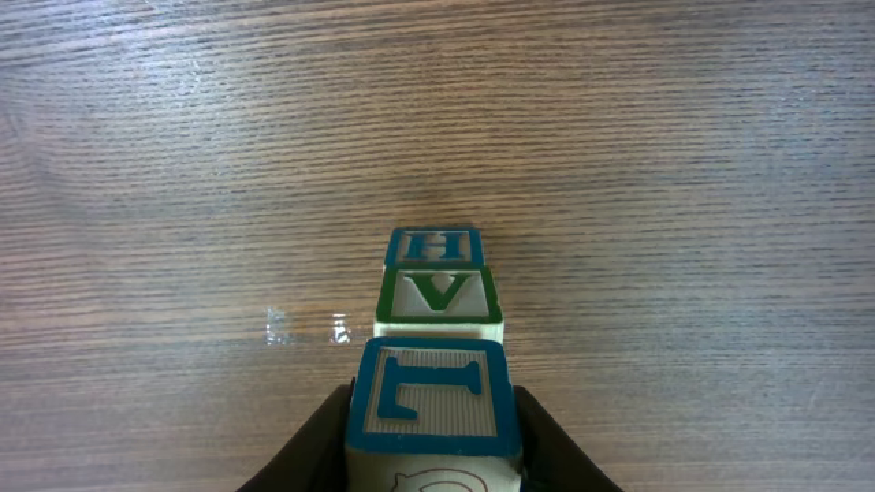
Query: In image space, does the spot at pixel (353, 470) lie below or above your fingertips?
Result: In the photo, the spot at pixel (353, 470) is below the fingertips.
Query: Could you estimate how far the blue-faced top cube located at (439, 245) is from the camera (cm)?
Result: The depth is 13.3 centimeters.
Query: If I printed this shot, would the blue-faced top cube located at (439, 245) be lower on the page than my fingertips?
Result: No.
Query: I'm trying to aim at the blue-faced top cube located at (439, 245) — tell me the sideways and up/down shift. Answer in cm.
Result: Move the gripper 0.2 centimeters to the right and 1.5 centimeters up.
